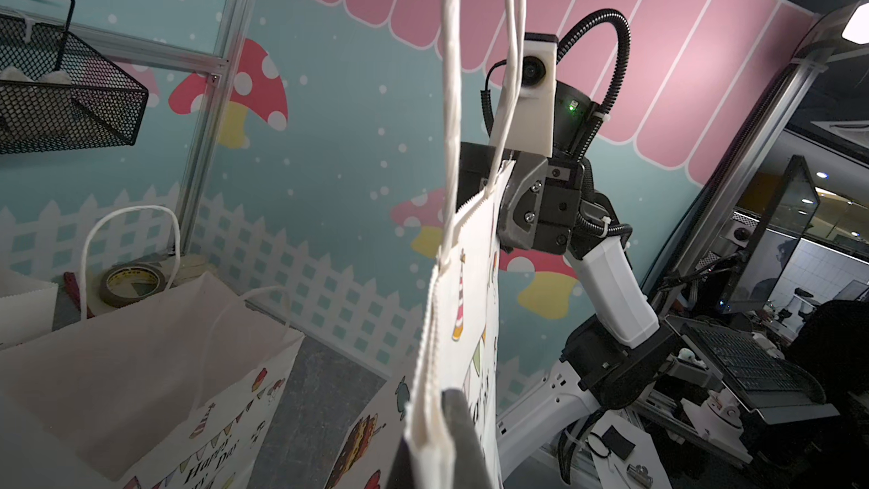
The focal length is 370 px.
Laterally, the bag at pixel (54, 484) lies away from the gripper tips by 25.4 centimeters to the left.
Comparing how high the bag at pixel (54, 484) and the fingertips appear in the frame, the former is lower.
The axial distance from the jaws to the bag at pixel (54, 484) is 8.0 centimeters.
